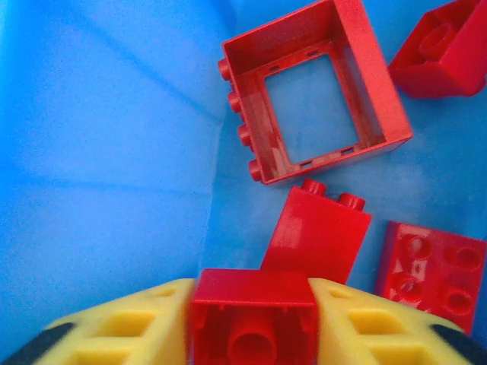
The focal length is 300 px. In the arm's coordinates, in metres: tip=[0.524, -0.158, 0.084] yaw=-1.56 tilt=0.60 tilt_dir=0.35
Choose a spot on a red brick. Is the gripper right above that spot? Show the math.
Red brick: pixel (253, 338)
Where the gripper would land: (251, 295)
Offset right in the image: about 0.004 m
Offset up in the image: about -0.007 m
Image right, in the arm's axes = (cos(yaw), sin(yaw)) = (cos(-1.56), sin(-1.56)) = (0.011, -1.000)
Image up, in the arm's axes = (-sin(yaw), cos(yaw)) = (1.000, 0.011)
Move = offset right * image right + offset up * image up = 0.004 * (0.011, -1.000) + (-0.007) * (1.000, 0.011) = (-0.007, -0.004) m
Goal = tip + move = (0.524, -0.158) + (-0.007, -0.004) = (0.517, -0.162) m
Distance to move = sqrt((-0.007)^2 + (-0.004)^2) = 0.008 m
Lined up (within 0.02 m)? 0.008 < 0.02, so yes
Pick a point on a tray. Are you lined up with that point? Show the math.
Tray: pixel (99, 152)
Where the gripper would land: (251, 295)
Offset right in the image: about -0.038 m
Offset up in the image: about 0.041 m
Image right, in the arm's axes = (cos(yaw), sin(yaw)) = (cos(-1.56), sin(-1.56)) = (0.011, -1.000)
Image up, in the arm's axes = (-sin(yaw), cos(yaw)) = (1.000, 0.011)
Move = offset right * image right + offset up * image up = -0.038 * (0.011, -1.000) + 0.041 * (1.000, 0.011) = (0.041, 0.038) m
Goal = tip + move = (0.524, -0.158) + (0.041, 0.038) = (0.565, -0.120) m
Distance to move = sqrt(0.041^2 + 0.038^2) = 0.056 m
Lined up (within 0.02 m)? 0.056 >= 0.02, so no
